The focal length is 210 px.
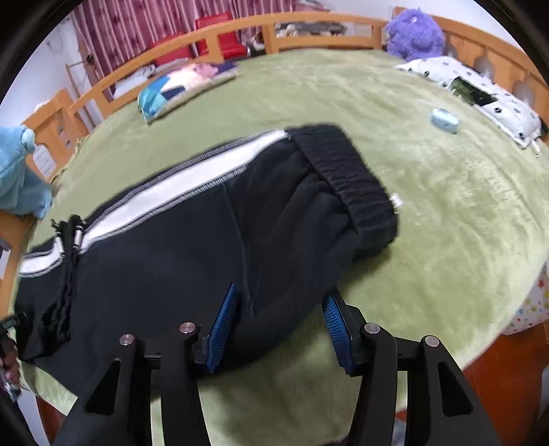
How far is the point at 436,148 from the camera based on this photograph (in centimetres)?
24.8

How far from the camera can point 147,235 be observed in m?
0.190

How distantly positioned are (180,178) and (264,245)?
142mm

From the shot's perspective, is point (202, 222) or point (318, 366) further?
point (202, 222)

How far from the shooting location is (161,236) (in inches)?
7.34

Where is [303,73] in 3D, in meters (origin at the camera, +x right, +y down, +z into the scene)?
(0.081, -0.512, 0.528)

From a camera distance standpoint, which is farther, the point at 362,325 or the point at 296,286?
the point at 296,286

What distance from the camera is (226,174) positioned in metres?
0.207

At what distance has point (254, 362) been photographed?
0.138 m

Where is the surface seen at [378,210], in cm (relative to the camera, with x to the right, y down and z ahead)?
(7.0, -1.6, 13.4)

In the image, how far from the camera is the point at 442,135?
271mm

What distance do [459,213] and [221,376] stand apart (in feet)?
0.958

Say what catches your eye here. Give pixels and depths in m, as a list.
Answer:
- elastic waistband (347, 178): 0.143 m

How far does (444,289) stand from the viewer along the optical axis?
14.1 centimetres

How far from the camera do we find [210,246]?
0.174 m

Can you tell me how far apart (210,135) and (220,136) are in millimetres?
25

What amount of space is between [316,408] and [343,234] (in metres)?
0.126

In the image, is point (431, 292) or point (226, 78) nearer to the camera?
point (431, 292)
